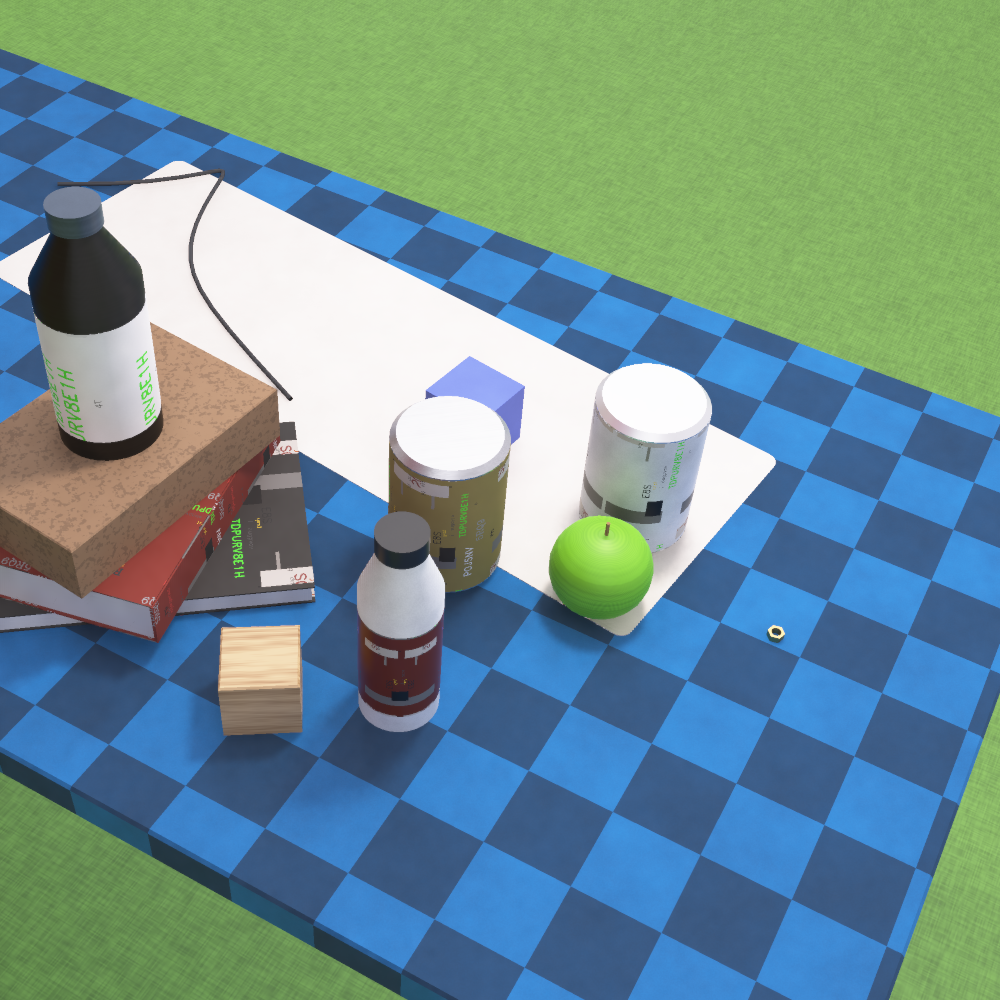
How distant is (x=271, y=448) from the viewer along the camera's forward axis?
0.97 metres

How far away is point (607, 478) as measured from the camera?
913 mm

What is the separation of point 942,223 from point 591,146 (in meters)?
0.66

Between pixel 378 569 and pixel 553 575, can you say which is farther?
pixel 553 575

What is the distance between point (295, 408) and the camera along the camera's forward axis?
40.69 inches

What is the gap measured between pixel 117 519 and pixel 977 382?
176.8 centimetres

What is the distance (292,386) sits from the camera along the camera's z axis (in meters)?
1.05

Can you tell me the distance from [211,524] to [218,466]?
0.120 ft

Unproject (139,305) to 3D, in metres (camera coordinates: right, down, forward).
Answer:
(-0.203, -0.109, 0.803)

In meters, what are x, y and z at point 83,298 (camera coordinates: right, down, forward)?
(-0.226, -0.109, 0.776)

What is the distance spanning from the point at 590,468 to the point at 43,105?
688 mm

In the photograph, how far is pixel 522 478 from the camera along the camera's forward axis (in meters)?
1.00

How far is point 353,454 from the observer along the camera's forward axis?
1.00m

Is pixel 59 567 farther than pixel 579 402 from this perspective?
No

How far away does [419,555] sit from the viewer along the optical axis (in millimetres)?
752

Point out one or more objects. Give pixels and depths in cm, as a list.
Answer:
- can [646,450]: 88.2 cm
- box [139,492]: 84.2 cm

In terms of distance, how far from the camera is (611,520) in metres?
0.89

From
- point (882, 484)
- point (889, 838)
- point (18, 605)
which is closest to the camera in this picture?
point (889, 838)
